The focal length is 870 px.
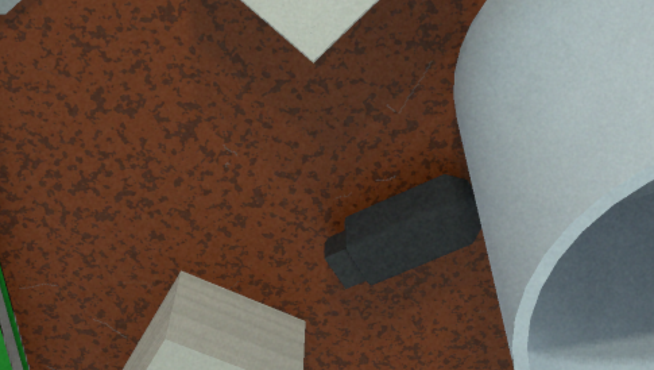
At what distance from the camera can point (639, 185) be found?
151mm

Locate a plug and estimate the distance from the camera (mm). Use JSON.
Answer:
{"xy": [405, 231], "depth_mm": 267}

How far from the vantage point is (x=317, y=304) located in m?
0.31

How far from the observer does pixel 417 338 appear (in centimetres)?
31.7

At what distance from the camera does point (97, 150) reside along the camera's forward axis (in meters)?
0.27

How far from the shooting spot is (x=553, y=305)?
8.99 inches

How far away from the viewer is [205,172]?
278 millimetres

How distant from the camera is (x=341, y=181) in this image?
0.28 m

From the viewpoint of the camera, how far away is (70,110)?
0.27m
